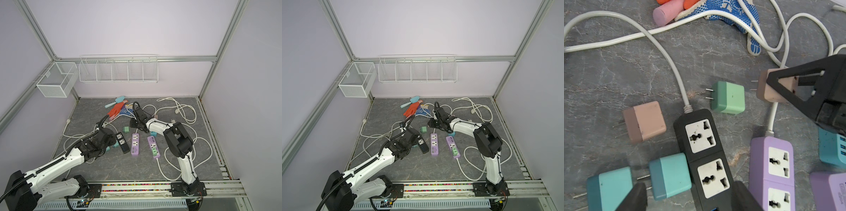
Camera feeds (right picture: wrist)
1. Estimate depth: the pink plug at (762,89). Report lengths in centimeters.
25.4 cm
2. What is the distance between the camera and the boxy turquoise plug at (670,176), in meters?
0.192 m
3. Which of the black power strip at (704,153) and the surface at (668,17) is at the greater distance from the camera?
the surface at (668,17)
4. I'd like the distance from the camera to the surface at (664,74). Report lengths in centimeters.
25.2 cm
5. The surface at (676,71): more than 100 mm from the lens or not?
yes
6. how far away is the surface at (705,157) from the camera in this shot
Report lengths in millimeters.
210 mm
